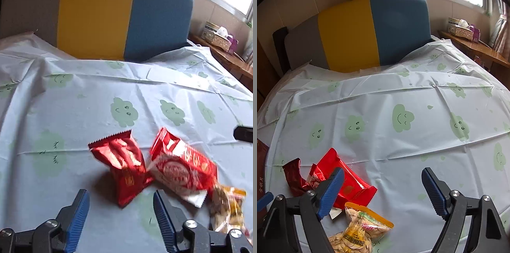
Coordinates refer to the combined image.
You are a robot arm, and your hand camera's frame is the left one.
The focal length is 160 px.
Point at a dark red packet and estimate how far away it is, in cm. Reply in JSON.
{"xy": [124, 166], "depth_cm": 15.9}
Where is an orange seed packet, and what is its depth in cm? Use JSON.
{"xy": [228, 208], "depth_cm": 14.7}
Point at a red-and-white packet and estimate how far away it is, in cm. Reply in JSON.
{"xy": [179, 169], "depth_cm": 17.9}
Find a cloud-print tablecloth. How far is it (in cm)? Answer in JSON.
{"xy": [98, 94], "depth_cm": 25.7}
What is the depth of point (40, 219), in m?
0.134
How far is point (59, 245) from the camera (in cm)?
6.3
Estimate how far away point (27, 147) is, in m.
0.176
